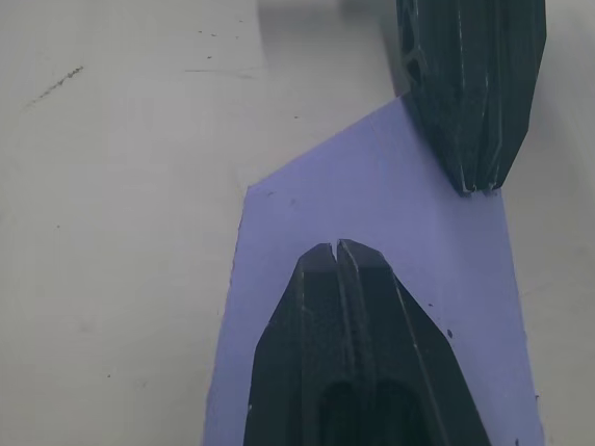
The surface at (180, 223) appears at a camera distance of 10.3 centimeters.
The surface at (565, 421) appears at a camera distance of 9.0 centimeters.
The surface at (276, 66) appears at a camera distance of 12.5 centimeters.
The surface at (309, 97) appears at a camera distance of 12.2 centimeters.
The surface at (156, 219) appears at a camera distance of 10.2 centimeters.
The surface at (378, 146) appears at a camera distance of 11.5 centimeters.
